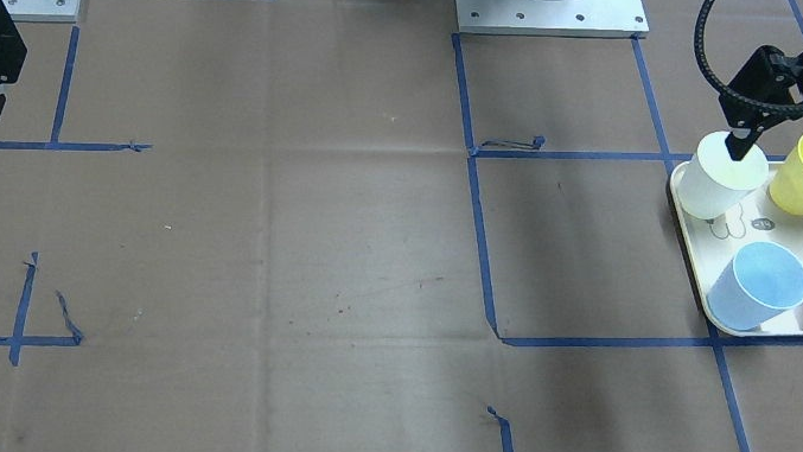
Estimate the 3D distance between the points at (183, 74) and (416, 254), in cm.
37.1
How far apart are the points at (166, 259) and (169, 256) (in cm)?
0.4
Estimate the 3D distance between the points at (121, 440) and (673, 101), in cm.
76.6
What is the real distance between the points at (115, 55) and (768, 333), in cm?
81.7
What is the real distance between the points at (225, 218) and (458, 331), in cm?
28.4
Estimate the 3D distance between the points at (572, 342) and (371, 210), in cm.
25.9
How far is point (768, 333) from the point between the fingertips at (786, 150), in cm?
30.1
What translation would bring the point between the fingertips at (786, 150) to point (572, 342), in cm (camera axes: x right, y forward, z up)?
-10.7, 21.6, -18.4
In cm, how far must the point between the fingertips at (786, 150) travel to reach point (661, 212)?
30.4
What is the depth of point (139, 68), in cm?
102.7
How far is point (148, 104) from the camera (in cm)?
99.5
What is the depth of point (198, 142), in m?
0.975
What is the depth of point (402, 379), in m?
0.839
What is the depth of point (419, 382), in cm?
84.1
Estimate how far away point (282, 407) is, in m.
0.821
